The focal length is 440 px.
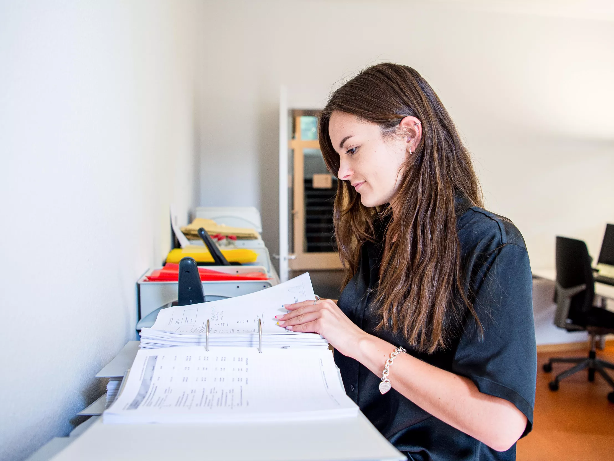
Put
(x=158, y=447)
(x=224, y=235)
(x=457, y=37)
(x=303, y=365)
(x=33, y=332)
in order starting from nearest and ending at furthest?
(x=158, y=447) → (x=33, y=332) → (x=303, y=365) → (x=224, y=235) → (x=457, y=37)

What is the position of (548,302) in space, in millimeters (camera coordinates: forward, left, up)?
(4278, -2291, -683)

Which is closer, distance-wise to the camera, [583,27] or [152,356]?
[152,356]

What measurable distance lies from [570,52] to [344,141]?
13.8ft

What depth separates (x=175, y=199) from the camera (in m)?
2.23

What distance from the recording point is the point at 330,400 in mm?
610

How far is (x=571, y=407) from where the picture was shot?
3.14 m

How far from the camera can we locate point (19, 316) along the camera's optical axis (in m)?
0.56

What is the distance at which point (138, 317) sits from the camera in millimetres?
1248

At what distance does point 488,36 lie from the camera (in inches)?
162

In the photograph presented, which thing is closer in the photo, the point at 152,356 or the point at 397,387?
the point at 152,356

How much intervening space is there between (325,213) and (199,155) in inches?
53.8

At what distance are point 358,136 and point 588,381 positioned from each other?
3660 mm

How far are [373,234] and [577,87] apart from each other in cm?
399

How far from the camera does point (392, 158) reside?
0.99m

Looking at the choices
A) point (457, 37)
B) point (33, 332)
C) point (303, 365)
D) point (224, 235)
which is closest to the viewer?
point (33, 332)

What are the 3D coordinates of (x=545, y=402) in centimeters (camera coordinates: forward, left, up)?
(322, -171, -123)

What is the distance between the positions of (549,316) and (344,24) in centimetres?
332

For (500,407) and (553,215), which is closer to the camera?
(500,407)

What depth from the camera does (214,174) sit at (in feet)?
12.7

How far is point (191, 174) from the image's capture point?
3013 mm

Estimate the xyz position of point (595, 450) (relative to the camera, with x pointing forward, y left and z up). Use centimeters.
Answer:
(258, -165, -126)

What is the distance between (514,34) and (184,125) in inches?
128
